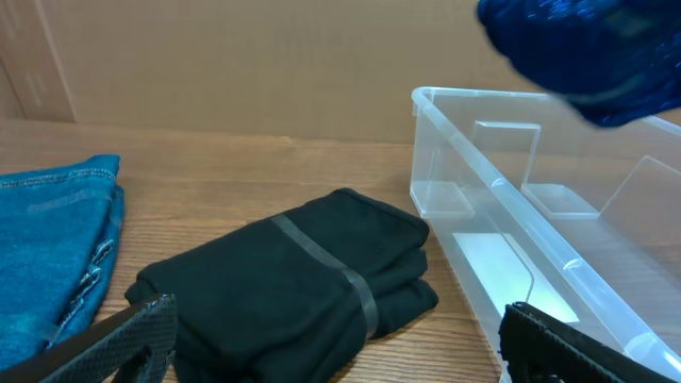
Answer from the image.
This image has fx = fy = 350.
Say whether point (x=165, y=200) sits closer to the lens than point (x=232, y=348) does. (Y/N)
N.
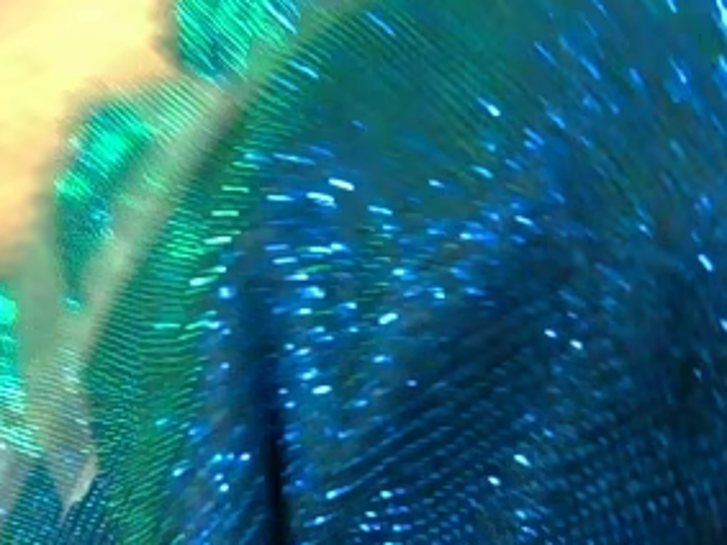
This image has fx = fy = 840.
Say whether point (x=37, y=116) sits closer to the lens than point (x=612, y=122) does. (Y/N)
N.
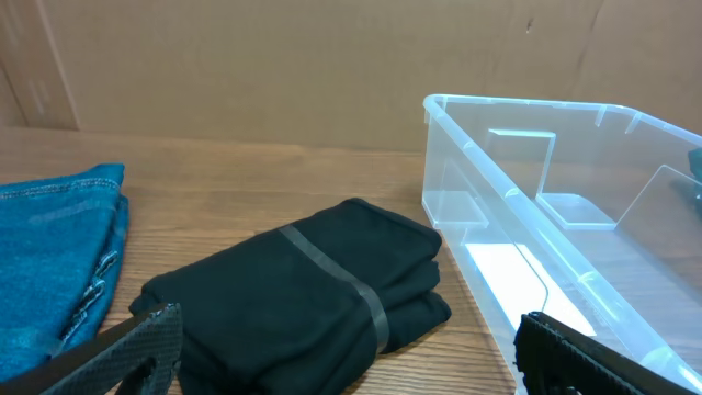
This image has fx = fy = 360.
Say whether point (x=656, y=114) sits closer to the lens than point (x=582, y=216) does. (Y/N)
N.
